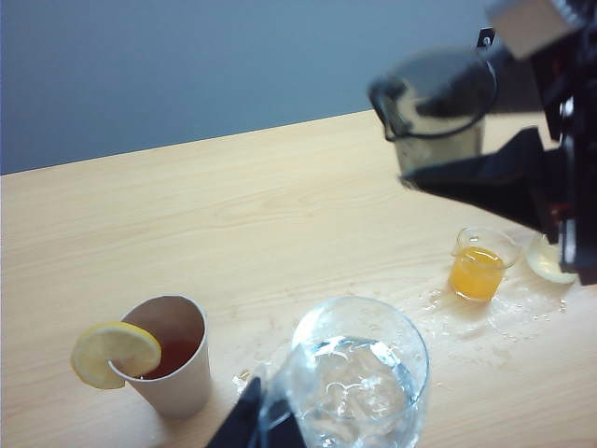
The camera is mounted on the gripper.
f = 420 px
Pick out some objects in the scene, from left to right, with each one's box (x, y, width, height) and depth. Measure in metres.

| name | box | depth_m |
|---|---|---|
| lemon slice | [71, 321, 90, 68] | 0.322 |
| paper cup | [110, 295, 102, 123] | 0.368 |
| small glass beaker | [449, 227, 72, 74] | 0.455 |

